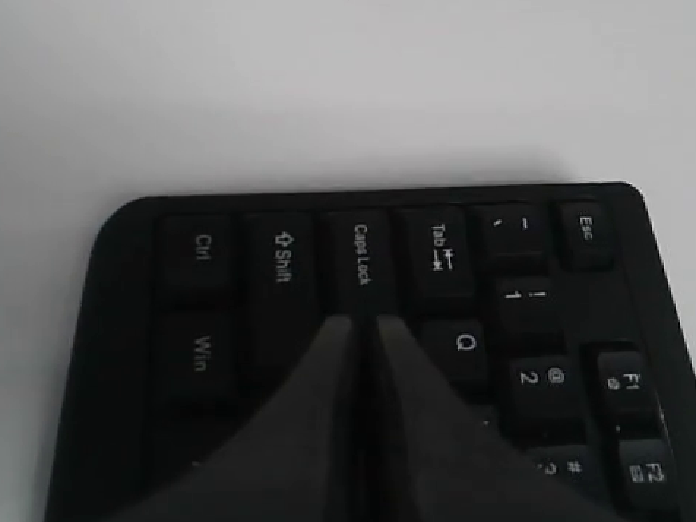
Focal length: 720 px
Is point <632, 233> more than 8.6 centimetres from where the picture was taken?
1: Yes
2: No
1

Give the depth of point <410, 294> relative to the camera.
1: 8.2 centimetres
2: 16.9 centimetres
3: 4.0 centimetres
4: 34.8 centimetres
2

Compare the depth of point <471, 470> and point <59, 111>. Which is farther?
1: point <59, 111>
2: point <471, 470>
1

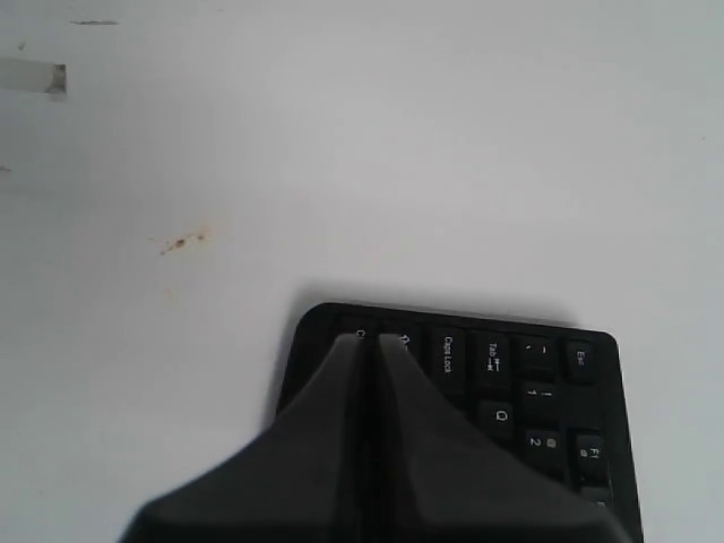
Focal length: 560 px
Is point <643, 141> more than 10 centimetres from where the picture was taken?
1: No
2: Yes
2

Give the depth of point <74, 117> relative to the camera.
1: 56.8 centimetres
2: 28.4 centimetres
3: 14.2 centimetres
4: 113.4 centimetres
2

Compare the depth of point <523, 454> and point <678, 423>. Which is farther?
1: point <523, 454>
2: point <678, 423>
2

